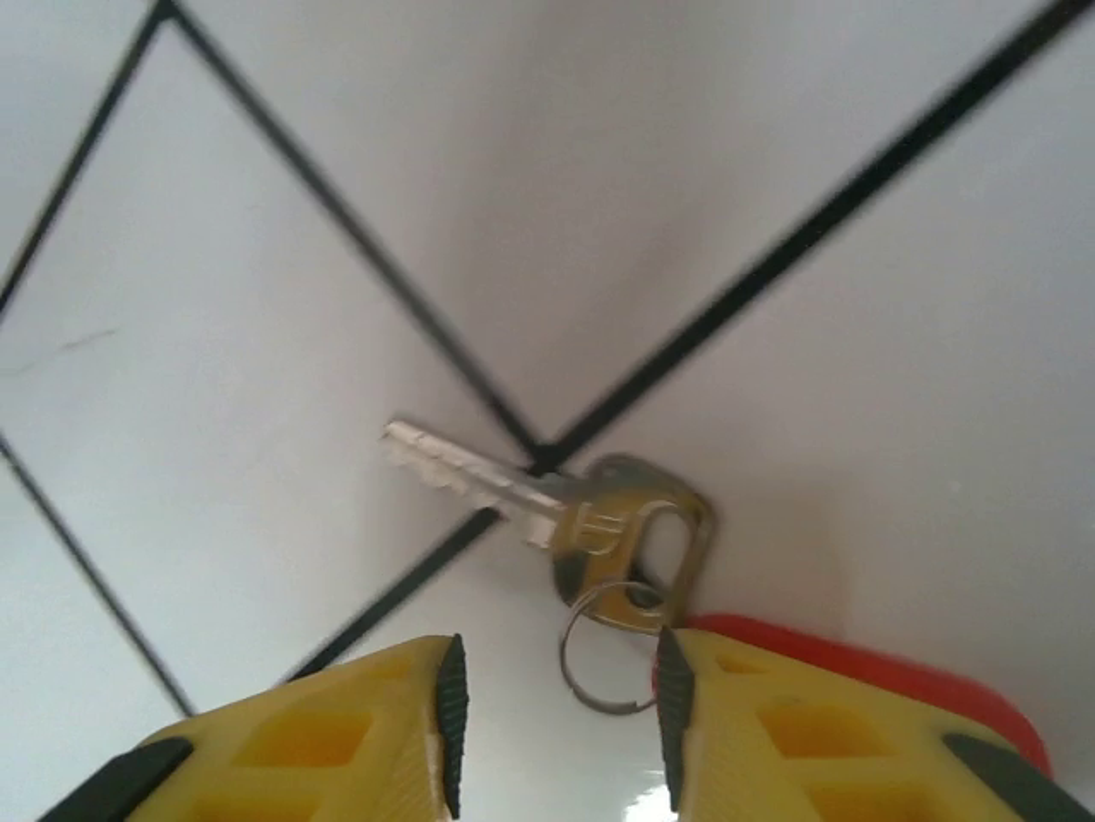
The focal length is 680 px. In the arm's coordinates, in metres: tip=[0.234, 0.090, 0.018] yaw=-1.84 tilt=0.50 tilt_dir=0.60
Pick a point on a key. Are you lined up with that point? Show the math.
Key: pixel (543, 497)
Spot straight below the gripper: (586, 637)
Offset right in the picture ~ -0.006 m
Offset up in the picture ~ 0.021 m
Picture right, in the arm's axes = (cos(yaw), sin(yaw)) = (cos(-1.84), sin(-1.84)) = (-0.266, -0.964)
Picture up, in the arm's axes = (-sin(yaw), cos(yaw)) = (0.964, -0.266)
Move = offset right * picture right + offset up * picture up = -0.006 * (-0.266, -0.964) + 0.021 * (0.964, -0.266) = (0.022, 0.000) m
Target = tip + move = (0.234, 0.090) + (0.022, 0.000) = (0.256, 0.090) m
Length of the move = sqrt(0.022**2 + 0.000**2) = 0.022 m
Lined up (within 0.02 m)? 0.022 >= 0.02, so no
